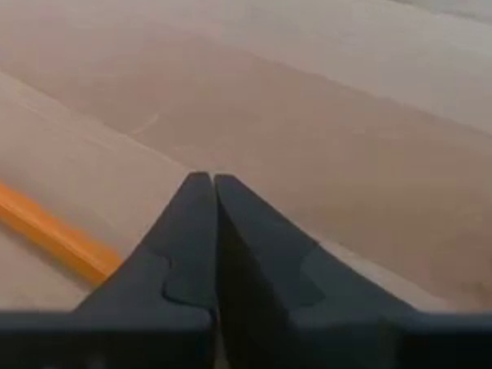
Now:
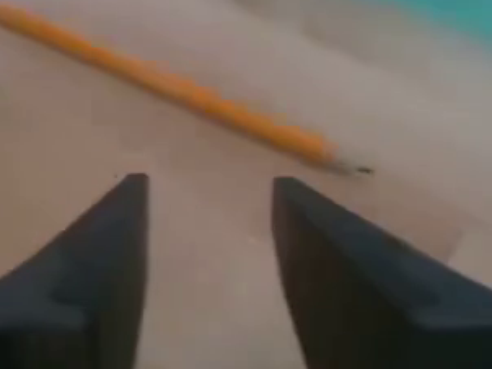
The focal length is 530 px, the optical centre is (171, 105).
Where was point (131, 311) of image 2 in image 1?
on the gripper
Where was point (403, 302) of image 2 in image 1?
on the gripper
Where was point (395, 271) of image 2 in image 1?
on the gripper
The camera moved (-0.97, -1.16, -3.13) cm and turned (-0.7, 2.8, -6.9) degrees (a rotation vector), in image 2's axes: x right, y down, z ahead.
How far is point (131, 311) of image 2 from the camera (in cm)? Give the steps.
Same point in image 1: it moves with the camera, so can't triangulate
Estimated depth ≈ 8.0 cm
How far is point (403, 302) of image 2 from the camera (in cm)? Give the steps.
Same point in image 1: it moves with the camera, so can't triangulate
Estimated depth ≈ 5.8 cm
